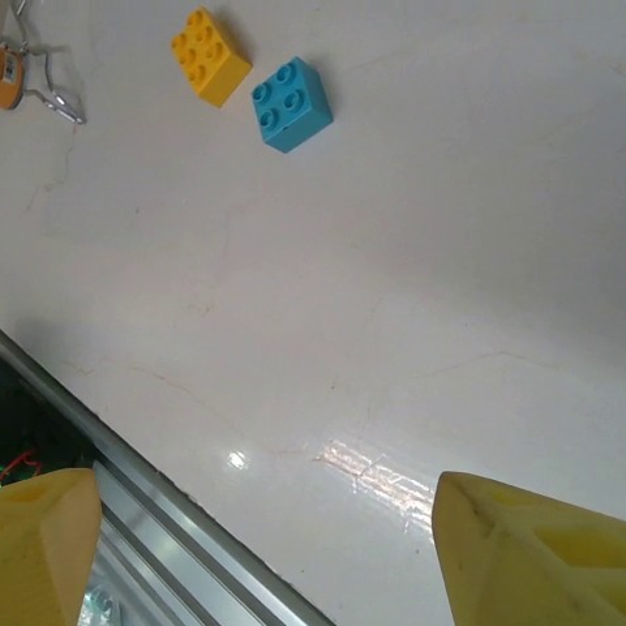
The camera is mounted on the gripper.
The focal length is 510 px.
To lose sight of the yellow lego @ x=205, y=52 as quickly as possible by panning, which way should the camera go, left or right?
right
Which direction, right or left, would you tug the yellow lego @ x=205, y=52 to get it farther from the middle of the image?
left
